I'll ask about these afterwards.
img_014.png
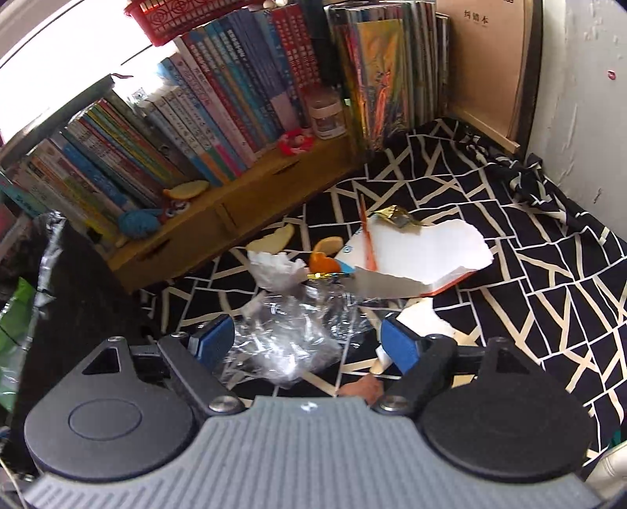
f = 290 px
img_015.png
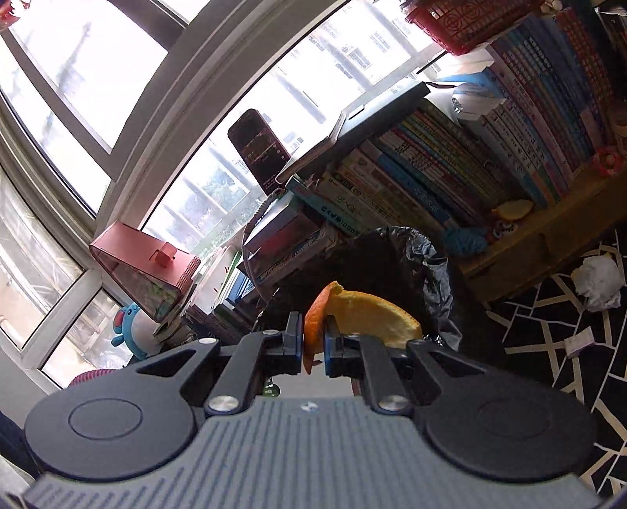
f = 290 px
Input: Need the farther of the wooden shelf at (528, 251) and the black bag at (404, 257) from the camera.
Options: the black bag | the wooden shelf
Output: the wooden shelf
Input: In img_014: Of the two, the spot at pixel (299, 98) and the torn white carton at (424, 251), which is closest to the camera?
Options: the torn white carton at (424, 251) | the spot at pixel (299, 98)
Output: the torn white carton at (424, 251)
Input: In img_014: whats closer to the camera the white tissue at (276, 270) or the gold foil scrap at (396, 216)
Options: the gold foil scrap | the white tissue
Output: the white tissue
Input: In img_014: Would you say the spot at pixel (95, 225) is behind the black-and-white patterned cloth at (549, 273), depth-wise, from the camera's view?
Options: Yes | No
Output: Yes
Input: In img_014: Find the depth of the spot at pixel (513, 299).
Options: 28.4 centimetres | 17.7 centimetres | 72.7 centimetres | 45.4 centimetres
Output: 28.4 centimetres
